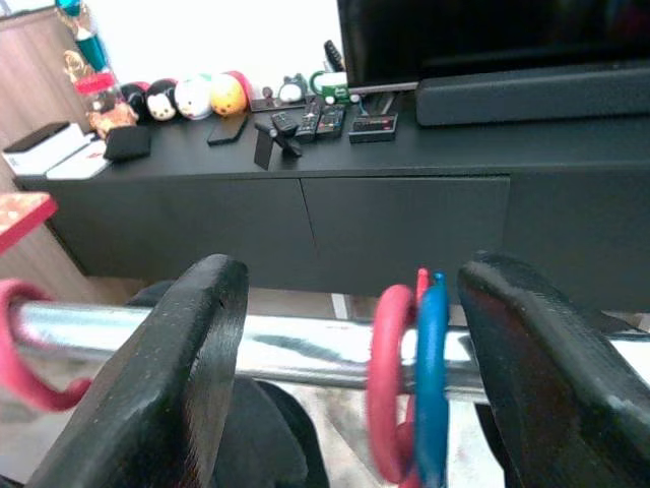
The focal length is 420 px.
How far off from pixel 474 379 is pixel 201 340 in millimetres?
61

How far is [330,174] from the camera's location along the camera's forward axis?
0.81m

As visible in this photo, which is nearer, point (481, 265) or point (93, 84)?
point (481, 265)

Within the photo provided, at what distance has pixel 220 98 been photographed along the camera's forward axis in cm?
107.9

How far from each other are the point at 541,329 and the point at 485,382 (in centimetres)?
2.5

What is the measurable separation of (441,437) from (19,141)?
1.30 m

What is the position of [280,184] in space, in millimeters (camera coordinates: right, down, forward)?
(-91, -116, 844)

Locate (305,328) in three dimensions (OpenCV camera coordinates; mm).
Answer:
(-6, 25, 117)

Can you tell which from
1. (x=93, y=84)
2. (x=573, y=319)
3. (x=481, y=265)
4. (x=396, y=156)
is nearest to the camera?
(x=573, y=319)

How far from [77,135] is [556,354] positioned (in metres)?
1.31

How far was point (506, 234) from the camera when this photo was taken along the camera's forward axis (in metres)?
0.78

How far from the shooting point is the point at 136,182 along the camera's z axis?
3.041 ft

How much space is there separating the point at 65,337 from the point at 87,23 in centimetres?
133.3

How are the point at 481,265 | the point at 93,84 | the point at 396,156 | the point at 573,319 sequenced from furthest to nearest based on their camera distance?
the point at 93,84 → the point at 396,156 → the point at 481,265 → the point at 573,319

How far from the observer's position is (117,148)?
3.298 feet

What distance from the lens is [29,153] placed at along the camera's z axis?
3.295 ft

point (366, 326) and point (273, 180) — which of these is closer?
point (366, 326)

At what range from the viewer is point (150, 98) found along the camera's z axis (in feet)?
3.73

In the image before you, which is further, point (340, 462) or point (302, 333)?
point (340, 462)

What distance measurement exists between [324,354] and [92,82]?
4.031 ft

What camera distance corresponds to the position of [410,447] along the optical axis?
0.281ft

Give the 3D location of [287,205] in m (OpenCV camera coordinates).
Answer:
(-0.080, -0.075, 0.873)

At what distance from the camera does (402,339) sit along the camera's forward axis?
0.09 meters
